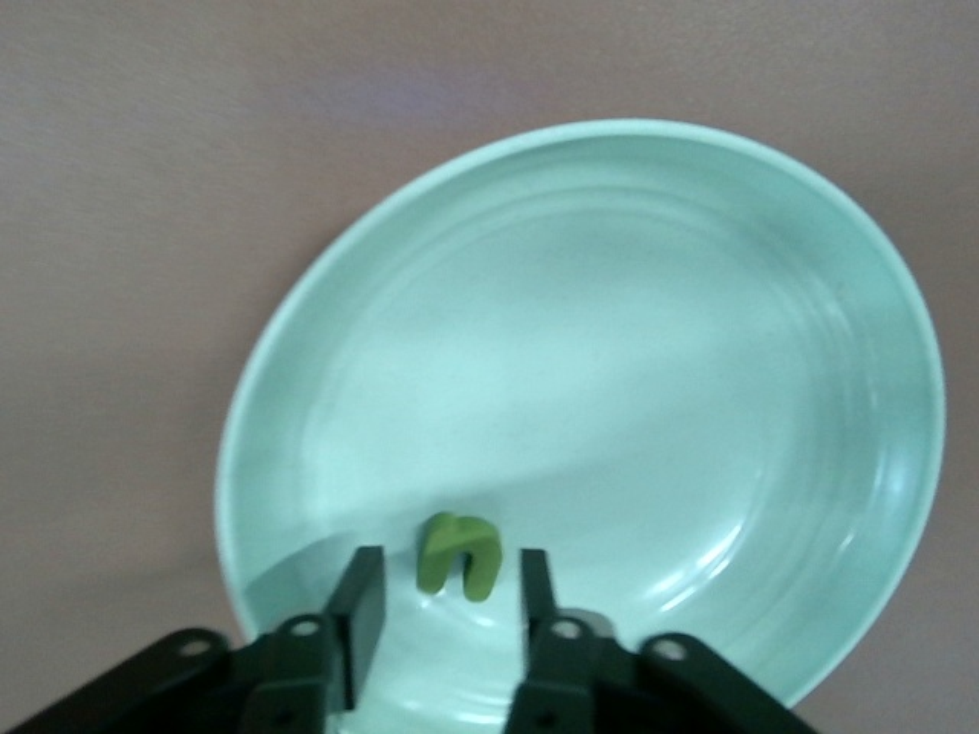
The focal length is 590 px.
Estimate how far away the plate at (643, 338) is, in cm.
15.3
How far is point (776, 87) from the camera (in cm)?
15.8
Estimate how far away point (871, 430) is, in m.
0.174
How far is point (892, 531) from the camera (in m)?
0.178
